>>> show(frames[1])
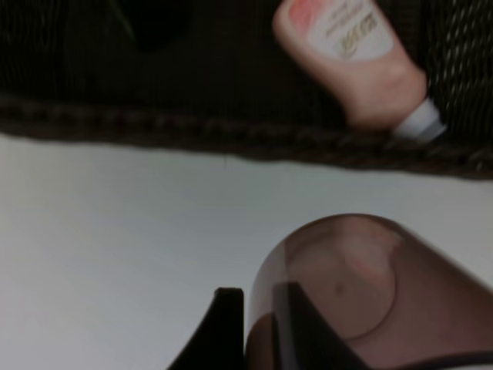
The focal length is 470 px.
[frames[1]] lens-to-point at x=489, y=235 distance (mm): 305
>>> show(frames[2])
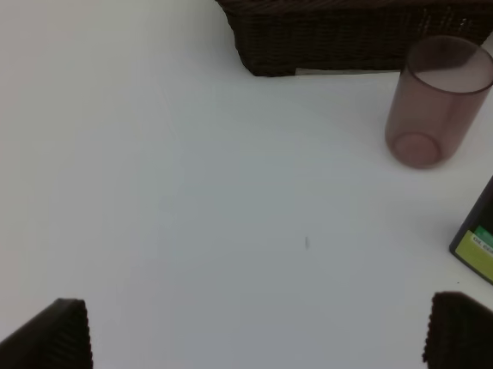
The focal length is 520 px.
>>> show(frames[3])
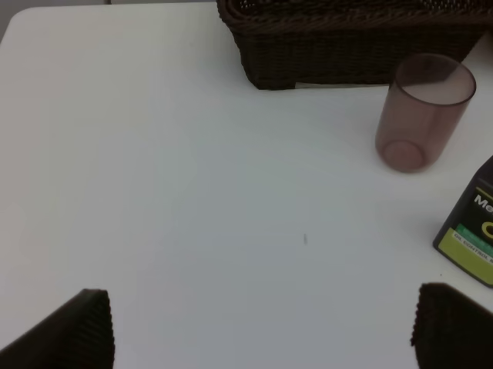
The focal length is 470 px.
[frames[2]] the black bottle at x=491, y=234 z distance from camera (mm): 375
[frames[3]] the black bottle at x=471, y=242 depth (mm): 378
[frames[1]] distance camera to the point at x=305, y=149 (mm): 289
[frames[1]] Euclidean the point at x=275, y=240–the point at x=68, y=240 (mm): 120
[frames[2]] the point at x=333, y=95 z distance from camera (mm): 546
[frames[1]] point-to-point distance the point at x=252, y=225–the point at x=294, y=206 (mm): 28
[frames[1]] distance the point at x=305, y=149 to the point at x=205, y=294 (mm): 107
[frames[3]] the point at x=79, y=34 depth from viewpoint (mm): 644
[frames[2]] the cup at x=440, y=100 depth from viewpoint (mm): 411
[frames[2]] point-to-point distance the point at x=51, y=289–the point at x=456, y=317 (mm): 357
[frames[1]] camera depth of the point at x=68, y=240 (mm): 268
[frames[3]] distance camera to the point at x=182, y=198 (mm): 460
